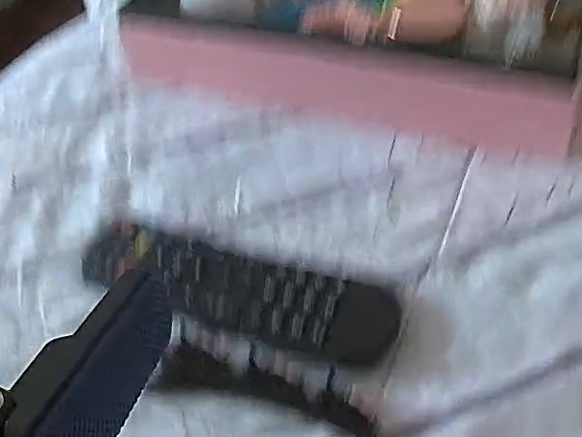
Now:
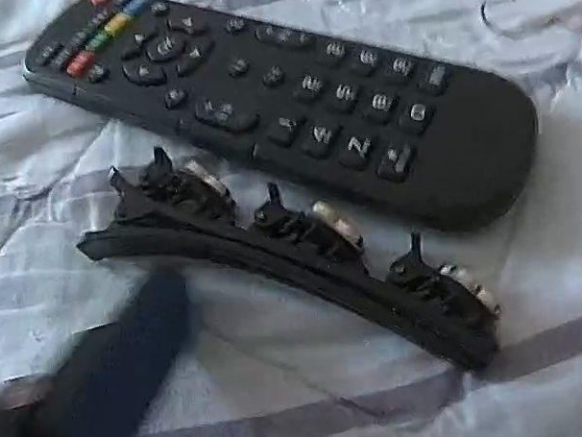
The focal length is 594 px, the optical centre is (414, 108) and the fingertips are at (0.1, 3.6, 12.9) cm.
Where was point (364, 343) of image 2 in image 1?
[304, 432]
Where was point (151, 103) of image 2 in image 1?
[174, 300]
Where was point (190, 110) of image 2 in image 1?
[198, 309]
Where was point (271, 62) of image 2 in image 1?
[244, 280]
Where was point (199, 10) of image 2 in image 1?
[195, 243]
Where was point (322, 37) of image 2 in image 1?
[273, 265]
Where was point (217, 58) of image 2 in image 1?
[211, 278]
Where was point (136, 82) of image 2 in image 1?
[163, 290]
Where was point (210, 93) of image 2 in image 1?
[209, 298]
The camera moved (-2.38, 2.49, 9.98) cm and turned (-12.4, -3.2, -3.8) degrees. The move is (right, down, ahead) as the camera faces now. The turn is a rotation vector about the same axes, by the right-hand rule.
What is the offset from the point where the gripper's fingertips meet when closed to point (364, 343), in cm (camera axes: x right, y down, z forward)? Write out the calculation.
Match in image 1: (304, 432)
Lens distortion: too large to triangulate
Depth by eye ≈ 10.8 cm
Right of the camera ≈ -0.9 cm
Down from the camera ≈ 4.5 cm
From the fingertips = (right, down, depth) - fingertips = (-0.9, 4.5, 10.8) - (0.1, 3.6, 12.9) = (-1.0, 0.9, -2.1) cm
Between the fingers? yes
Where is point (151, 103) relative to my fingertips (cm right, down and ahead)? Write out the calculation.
Match in image 1: (174, 300)
Lens distortion: too large to triangulate
Depth by eye ≈ 13.8 cm
Right of the camera ≈ -6.6 cm
Down from the camera ≈ -0.1 cm
From the fingertips = (right, down, depth) - fingertips = (-6.6, -0.1, 13.8) - (0.1, 3.6, 12.9) = (-6.7, -3.7, 0.9) cm
Between the fingers? no
